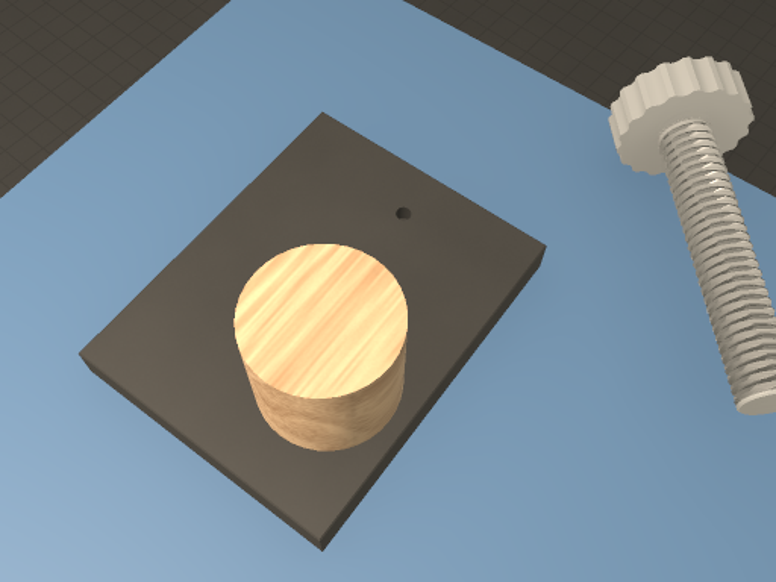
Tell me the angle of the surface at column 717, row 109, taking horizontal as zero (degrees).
90

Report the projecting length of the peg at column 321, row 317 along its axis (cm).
4.3

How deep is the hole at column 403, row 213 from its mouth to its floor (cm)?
0.7

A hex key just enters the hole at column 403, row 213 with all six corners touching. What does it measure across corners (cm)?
0.6

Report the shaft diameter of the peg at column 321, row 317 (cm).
4.7

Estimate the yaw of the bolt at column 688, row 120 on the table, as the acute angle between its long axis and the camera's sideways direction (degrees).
85

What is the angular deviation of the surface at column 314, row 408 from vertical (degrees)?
0

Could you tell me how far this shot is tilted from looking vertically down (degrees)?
29

